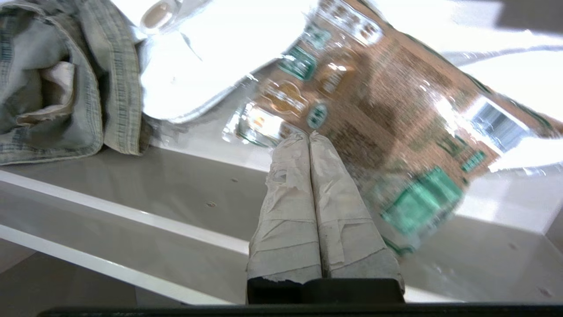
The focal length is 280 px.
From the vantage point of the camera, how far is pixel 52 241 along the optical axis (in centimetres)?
26.2

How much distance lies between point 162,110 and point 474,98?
34.0cm

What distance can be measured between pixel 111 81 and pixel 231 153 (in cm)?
18.2

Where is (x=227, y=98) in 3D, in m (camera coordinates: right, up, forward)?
(-0.073, 0.082, 0.373)

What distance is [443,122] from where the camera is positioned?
23.8 cm

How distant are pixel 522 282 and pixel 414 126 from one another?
0.576ft

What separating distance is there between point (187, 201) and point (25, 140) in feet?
0.776

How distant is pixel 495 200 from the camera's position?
32.7cm

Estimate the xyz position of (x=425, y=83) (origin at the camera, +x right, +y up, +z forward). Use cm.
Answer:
(12.1, 6.5, 23.7)

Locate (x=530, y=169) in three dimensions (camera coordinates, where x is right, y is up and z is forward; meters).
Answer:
(0.246, -0.009, 0.277)

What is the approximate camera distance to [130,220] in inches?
11.87

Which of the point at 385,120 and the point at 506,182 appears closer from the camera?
the point at 385,120

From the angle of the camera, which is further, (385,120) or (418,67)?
(385,120)

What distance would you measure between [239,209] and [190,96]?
14.7 centimetres

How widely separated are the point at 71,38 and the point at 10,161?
6.60 inches

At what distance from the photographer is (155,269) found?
24.8cm

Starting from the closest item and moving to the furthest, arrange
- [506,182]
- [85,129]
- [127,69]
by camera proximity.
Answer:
[506,182], [127,69], [85,129]

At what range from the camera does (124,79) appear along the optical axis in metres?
0.356

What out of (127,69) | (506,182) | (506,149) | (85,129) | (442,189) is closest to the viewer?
(506,149)

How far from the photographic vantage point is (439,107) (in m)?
0.236

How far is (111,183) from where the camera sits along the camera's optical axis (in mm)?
343

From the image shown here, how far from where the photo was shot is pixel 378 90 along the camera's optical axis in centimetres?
25.9
